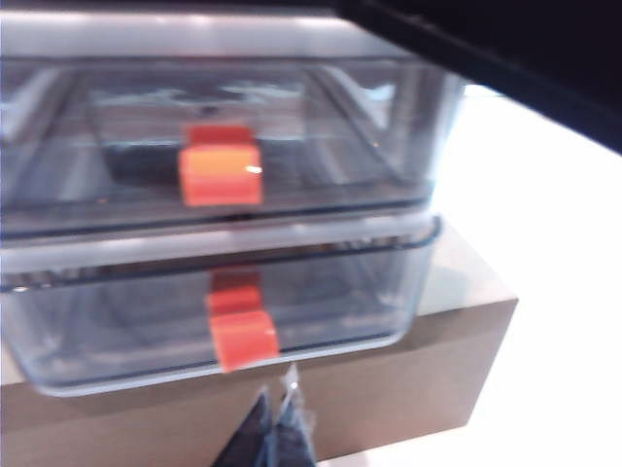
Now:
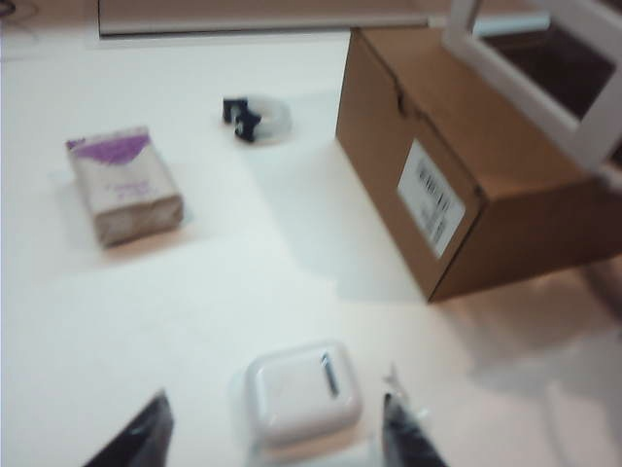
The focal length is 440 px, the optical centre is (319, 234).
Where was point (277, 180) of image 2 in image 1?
out of view
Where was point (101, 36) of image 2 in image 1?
out of view
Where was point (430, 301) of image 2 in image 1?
out of view
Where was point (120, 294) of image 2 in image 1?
out of view
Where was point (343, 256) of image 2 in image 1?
out of view
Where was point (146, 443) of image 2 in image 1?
on the gripper
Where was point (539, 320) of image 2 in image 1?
out of view
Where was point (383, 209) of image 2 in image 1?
out of view
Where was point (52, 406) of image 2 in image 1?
out of view
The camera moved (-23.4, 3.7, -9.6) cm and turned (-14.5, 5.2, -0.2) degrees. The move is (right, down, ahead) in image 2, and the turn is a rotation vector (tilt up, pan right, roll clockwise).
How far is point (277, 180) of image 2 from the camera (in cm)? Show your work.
In image 1: out of view, so can't triangulate
Depth ≈ 34.0 cm
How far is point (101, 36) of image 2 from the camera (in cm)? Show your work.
In image 1: out of view, so can't triangulate
Depth ≈ 44.4 cm
